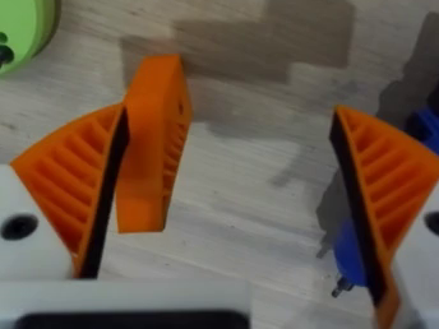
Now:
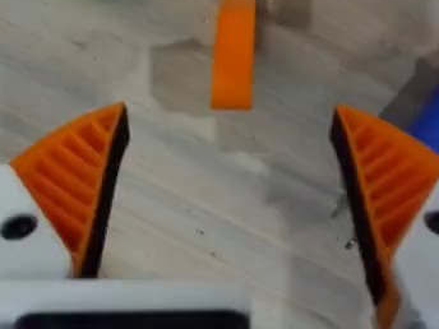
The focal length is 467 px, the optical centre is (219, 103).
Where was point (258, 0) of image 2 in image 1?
[182, 56]
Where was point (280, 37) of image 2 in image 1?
[215, 89]
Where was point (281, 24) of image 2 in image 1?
[214, 77]
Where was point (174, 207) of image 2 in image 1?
[150, 262]
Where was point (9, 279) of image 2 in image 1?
on the gripper
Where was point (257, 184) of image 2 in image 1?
[229, 233]
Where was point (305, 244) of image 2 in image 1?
[295, 283]
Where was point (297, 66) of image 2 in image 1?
[244, 117]
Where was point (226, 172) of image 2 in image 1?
[194, 227]
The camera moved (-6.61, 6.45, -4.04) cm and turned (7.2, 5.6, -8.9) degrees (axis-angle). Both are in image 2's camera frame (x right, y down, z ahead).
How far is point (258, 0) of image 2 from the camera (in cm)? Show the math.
In image 1: (182, 56)
Lens distortion: small
Without the rotation = (182, 56) rotated by (-7.2, -5.6, 8.9) degrees = (139, 106)
Shift in x = 139 − 258 = -119 px
Pixels from centre = 139 − 219 = -80 px
Depth = (focal length × move right − pixels from centre × move ahead) ÷ shift = (467 × (-6.61) − (-80) × (-4.04)) ÷ (-119) = (-3086.87 − 323.2) ÷ (-119) = -3410.07 ÷ (-119) = 28.7 cm
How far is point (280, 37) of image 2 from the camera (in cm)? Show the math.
In image 1: (215, 89)
Lens distortion: small
Without the rotation = (215, 89) rotated by (-7.2, -5.6, 8.9) degrees = (167, 144)
Shift in x = 167 − 280 = -113 px
Pixels from centre = 167 − 219 = -52 px
Depth = (focal length × move right − pixels from centre × move ahead) ÷ shift = (467 × (-6.61) − (-52) × (-4.04)) ÷ (-113) = (-3086.87 − 210.08) ÷ (-113) = -3296.95 ÷ (-113) = 29.2 cm
